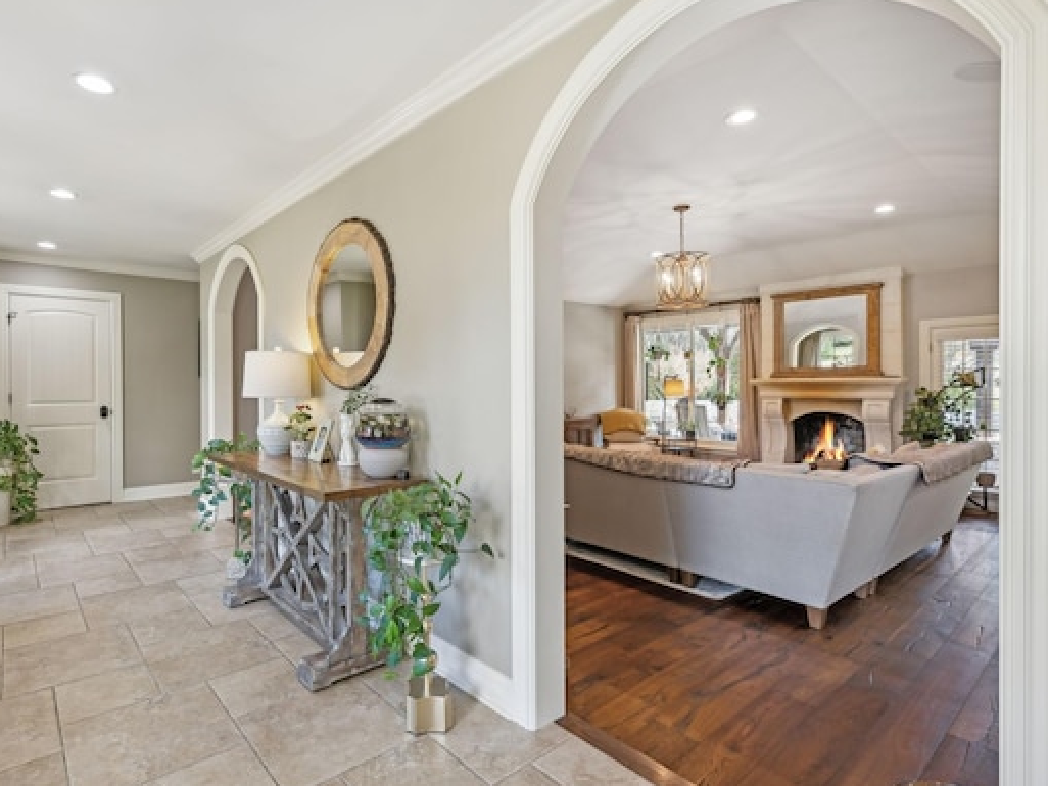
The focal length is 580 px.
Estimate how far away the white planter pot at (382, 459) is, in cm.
251.2
